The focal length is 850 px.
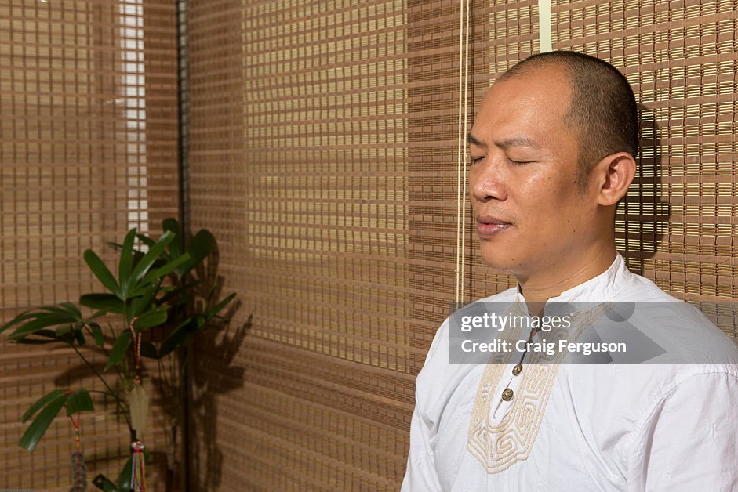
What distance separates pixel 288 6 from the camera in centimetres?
234

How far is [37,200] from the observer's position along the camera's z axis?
2.54m

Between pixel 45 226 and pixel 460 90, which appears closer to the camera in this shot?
pixel 460 90

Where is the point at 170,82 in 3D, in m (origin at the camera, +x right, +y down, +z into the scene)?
(-0.64, -0.53, 2.74)

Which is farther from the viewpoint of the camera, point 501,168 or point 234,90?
point 234,90

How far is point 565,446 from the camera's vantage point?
1221 millimetres

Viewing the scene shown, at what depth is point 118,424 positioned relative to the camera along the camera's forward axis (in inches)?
105

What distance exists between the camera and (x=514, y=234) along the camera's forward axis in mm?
1323

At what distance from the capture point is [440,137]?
1897 millimetres

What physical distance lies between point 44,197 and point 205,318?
0.61 metres

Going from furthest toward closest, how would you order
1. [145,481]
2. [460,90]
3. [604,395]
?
[145,481]
[460,90]
[604,395]

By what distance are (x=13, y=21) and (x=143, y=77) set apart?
402mm

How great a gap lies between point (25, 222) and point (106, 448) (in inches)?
29.0

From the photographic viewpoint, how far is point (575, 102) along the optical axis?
128cm

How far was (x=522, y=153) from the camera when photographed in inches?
51.4

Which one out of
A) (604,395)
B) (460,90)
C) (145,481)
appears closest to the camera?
(604,395)

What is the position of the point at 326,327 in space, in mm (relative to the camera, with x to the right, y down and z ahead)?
(-112, 216, 2249)

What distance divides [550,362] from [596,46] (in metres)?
0.62

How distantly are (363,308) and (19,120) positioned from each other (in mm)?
1195

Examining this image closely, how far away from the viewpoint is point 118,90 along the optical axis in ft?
8.68

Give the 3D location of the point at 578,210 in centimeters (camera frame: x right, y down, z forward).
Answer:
(32, -5, 130)

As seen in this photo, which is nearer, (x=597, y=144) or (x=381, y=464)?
(x=597, y=144)

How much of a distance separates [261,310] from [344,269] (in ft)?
1.34
